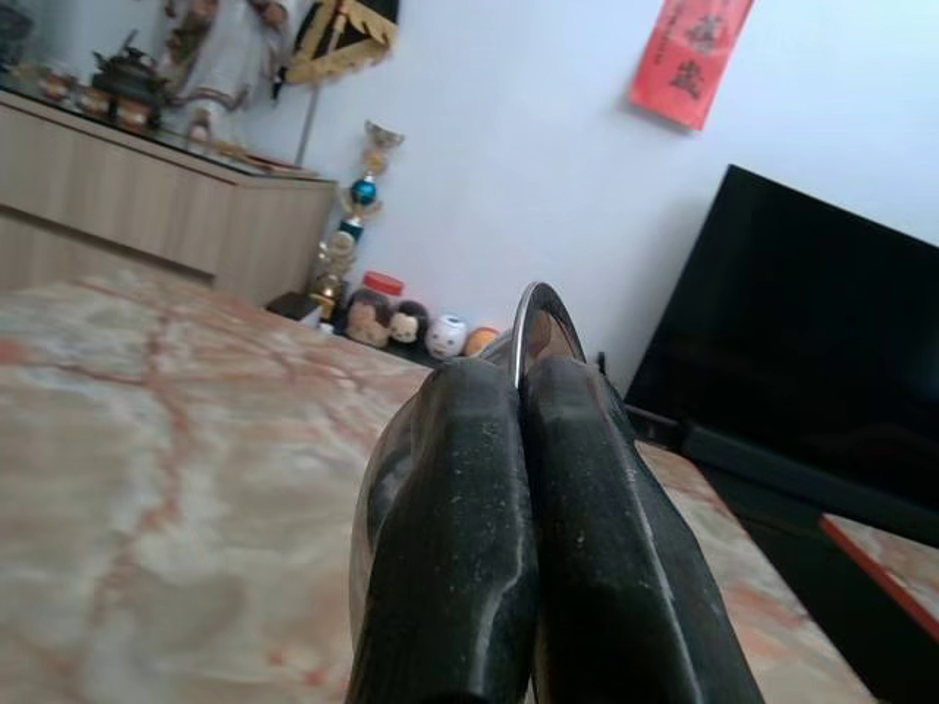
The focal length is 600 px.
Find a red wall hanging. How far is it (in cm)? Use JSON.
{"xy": [690, 52], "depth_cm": 137.7}
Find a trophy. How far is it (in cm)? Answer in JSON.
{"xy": [364, 192], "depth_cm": 146.1}
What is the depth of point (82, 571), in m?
0.31
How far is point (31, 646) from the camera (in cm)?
26.4
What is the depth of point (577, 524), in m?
0.06
